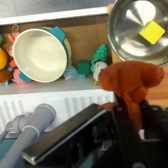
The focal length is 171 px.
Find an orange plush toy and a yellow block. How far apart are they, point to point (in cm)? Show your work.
Orange plush toy: at (131, 75), depth ≈ 14.7 cm
Yellow block: at (152, 32), depth ≈ 31.3 cm
Difference across the image ≈ 11.0 cm
Depth difference = 31.3 - 14.7 = 16.6 cm
Total distance = √(difference across the image² + depth difference²) = √(11.0² + 16.6²) = 19.9 cm
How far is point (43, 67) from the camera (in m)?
0.44
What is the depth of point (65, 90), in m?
0.38
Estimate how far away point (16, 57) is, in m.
0.39
